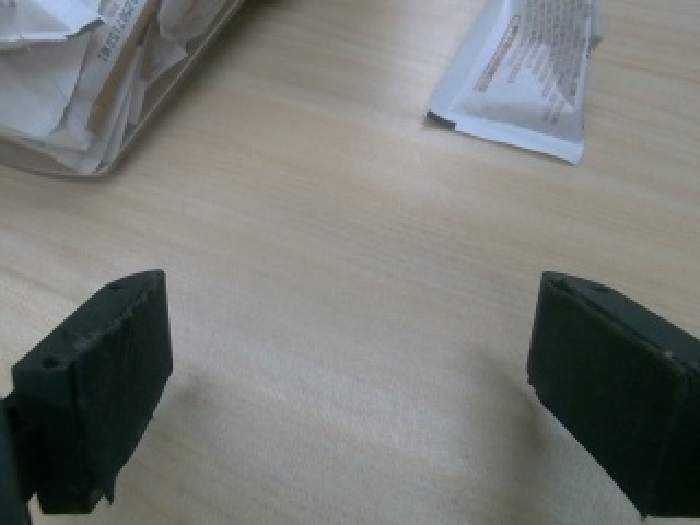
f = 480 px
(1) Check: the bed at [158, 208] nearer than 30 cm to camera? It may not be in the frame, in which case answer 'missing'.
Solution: missing
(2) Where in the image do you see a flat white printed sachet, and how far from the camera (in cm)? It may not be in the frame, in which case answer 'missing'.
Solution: [523, 73], 15.7 cm
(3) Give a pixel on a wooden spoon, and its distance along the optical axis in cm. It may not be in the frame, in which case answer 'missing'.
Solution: missing
